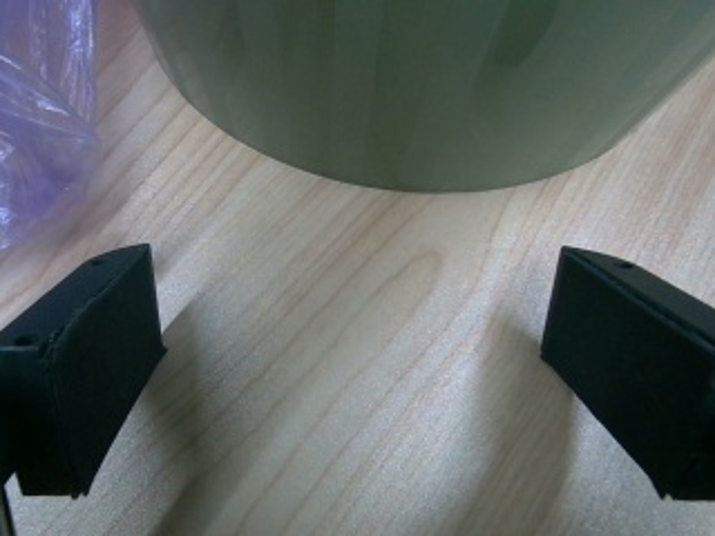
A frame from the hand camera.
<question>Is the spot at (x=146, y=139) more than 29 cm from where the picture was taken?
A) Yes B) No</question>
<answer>B</answer>
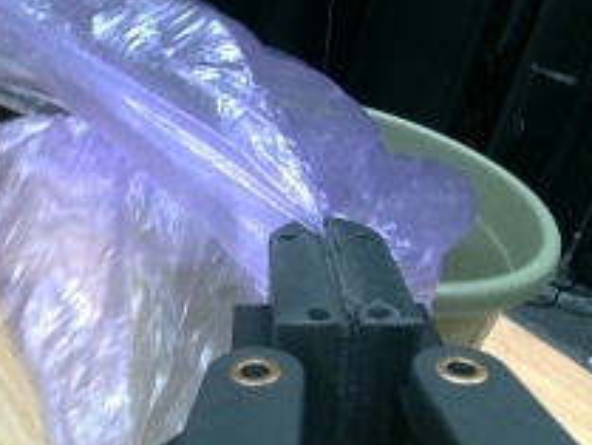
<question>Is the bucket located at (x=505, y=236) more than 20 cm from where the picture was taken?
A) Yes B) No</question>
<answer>A</answer>
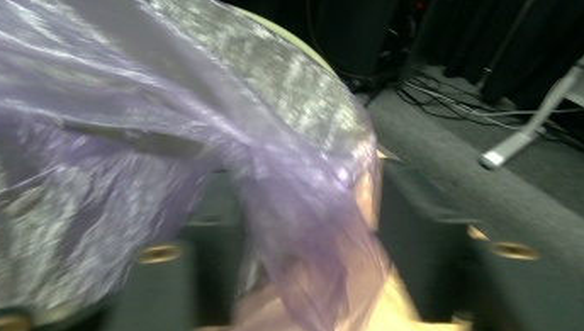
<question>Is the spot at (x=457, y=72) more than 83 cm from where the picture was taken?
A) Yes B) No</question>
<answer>A</answer>
